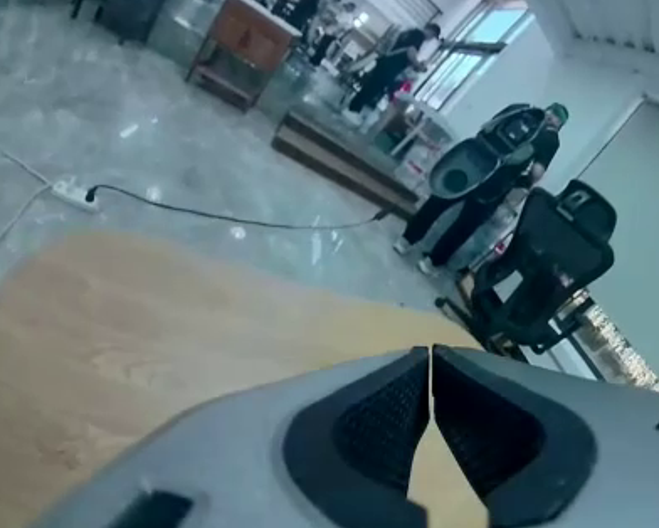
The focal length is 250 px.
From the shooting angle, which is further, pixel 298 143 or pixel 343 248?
pixel 298 143

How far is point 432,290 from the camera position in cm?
166.3

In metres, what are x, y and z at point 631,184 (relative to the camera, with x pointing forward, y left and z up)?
(0.972, -2.244, 0.543)

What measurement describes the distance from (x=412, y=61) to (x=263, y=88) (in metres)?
1.55

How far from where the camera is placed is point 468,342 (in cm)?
62.8

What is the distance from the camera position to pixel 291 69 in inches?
107.70

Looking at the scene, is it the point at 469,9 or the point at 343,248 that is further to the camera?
the point at 469,9

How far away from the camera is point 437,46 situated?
3958mm

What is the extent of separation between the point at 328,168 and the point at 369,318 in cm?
162.3

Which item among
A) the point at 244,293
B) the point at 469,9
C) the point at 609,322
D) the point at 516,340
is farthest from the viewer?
the point at 469,9

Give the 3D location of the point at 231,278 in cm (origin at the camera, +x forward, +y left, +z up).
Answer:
(42.0, 15.5, -2.4)

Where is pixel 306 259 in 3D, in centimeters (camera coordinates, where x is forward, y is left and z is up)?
(125.8, 10.8, 1.9)

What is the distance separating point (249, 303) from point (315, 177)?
5.217 feet

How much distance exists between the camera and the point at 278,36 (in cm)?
144.4

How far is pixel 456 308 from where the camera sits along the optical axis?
56.36 inches

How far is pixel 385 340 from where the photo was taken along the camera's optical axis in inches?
19.71

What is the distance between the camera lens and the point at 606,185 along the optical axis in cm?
116.8

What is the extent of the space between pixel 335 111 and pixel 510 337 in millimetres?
2774

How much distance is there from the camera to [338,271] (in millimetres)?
1315

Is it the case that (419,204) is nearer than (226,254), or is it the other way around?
(226,254)

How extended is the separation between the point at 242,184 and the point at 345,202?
0.77m

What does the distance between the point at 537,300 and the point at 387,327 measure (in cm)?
81.8

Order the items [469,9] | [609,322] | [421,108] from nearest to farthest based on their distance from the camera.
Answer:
1. [609,322]
2. [421,108]
3. [469,9]
